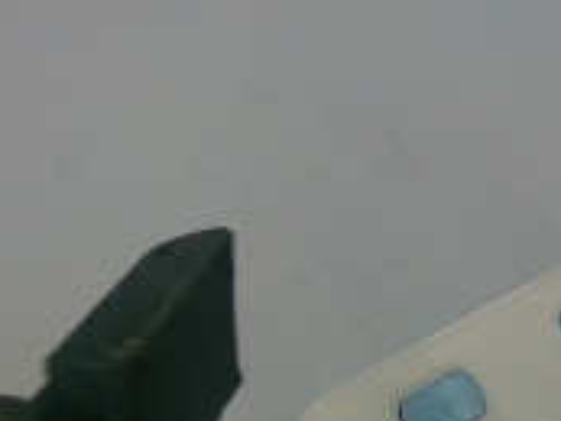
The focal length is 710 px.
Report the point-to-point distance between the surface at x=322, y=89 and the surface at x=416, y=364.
11.3 centimetres

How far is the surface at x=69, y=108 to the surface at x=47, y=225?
It's about 4.5 centimetres.

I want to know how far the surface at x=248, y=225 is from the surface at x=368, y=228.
My estimate is 3.5 centimetres.

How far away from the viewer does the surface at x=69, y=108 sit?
Close to 24.7 centimetres.

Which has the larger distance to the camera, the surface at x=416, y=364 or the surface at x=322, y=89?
Looks like the surface at x=322, y=89.

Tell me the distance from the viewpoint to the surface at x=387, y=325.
Approximately 18.8 centimetres.

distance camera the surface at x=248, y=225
I'd estimate 21.2 centimetres.

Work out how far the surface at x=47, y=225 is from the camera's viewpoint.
Estimated at 22.3 centimetres.

